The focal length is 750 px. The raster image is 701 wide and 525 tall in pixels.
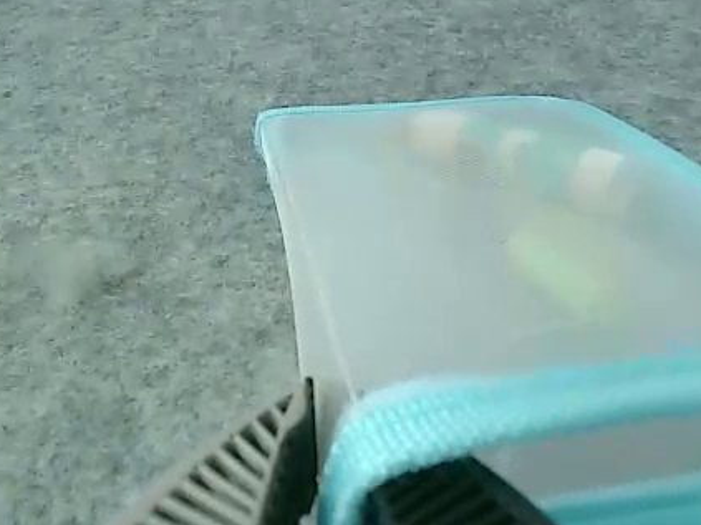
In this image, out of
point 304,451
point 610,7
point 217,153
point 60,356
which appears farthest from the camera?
point 610,7

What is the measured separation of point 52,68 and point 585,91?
0.757 ft

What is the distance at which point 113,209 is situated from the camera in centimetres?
28.3

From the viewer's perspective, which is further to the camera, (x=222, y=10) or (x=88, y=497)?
(x=222, y=10)

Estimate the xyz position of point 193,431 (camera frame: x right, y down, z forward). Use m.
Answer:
(-0.046, 0.049, 0.221)

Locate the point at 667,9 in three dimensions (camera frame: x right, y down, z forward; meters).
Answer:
(0.144, -0.115, 0.335)

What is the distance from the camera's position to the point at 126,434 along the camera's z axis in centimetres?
22.3

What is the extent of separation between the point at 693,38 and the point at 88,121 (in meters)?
0.260

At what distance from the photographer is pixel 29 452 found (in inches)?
8.76

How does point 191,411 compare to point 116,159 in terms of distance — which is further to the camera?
point 116,159

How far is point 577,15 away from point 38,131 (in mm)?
238

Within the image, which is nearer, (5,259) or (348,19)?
(5,259)

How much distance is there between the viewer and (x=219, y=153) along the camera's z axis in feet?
0.975

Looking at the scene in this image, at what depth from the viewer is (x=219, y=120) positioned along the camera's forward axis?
0.310m

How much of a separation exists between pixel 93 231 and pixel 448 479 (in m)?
0.208

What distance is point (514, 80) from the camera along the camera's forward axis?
0.313m

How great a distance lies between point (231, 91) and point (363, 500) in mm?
245

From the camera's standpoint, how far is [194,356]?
9.37 inches

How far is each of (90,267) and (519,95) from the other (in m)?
0.179

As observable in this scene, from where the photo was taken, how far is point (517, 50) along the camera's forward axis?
1.064 ft

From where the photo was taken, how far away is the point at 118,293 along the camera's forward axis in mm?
257

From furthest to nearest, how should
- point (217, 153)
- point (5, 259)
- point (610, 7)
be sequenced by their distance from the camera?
point (610, 7)
point (217, 153)
point (5, 259)

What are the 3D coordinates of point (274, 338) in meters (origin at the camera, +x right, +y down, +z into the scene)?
(-0.024, 0.024, 0.240)
